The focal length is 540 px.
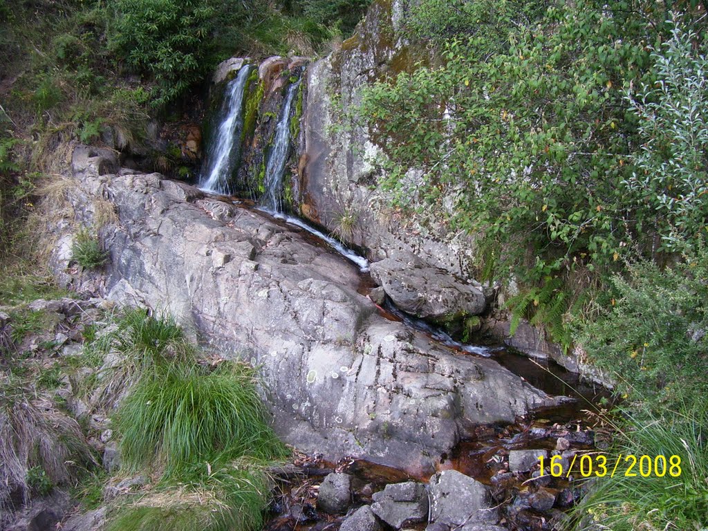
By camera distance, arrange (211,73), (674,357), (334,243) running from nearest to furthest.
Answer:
(674,357) → (334,243) → (211,73)

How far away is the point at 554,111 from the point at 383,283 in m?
3.43

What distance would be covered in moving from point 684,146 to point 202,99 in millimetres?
10445

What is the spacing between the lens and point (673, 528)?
339 cm

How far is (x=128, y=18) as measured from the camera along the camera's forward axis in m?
11.0

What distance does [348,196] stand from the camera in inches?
373

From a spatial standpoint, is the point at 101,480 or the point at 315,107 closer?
the point at 101,480

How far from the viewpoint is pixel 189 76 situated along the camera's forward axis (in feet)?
38.9

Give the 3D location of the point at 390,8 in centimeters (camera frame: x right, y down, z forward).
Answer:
(62, -440, 921)

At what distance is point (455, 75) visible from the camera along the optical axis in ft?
20.0

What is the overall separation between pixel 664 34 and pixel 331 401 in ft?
16.3

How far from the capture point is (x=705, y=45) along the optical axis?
14.4ft

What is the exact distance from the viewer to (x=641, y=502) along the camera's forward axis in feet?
12.0

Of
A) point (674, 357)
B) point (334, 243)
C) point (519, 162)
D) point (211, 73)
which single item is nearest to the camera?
point (674, 357)

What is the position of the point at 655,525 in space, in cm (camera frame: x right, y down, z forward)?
(194, 167, 346)

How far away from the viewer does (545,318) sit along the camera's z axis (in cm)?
688

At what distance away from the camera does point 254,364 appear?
6602 mm

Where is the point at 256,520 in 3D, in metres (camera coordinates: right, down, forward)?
(-0.91, 2.38, 5.02)

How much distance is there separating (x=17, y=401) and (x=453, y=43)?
6.14 meters

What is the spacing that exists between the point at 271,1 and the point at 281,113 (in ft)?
20.1

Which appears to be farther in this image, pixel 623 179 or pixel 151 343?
pixel 151 343

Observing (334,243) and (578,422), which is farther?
(334,243)

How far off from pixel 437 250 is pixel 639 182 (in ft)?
12.7
